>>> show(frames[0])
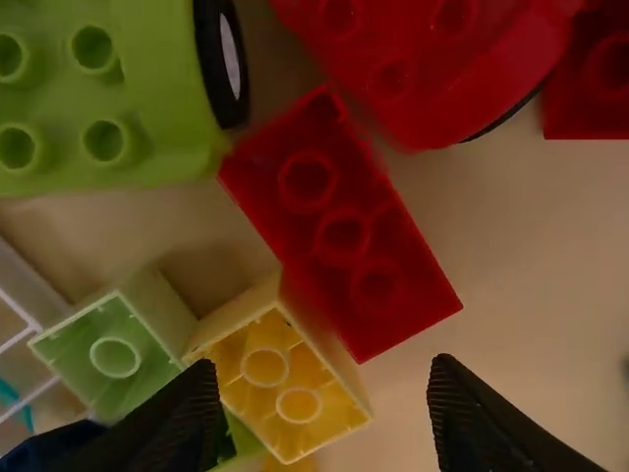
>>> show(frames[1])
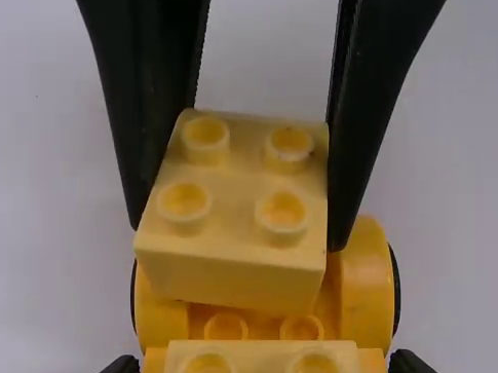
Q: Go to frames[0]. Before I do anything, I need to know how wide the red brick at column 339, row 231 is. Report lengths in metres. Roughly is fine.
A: 0.03
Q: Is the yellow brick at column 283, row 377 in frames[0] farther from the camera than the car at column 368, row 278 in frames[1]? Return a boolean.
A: True
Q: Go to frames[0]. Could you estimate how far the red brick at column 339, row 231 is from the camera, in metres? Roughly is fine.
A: 0.10
